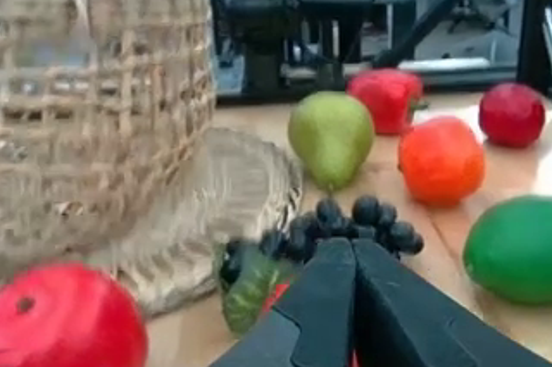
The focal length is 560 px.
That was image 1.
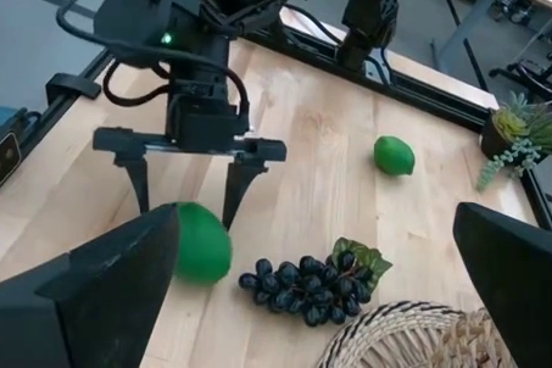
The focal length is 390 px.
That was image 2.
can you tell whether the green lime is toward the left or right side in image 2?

right

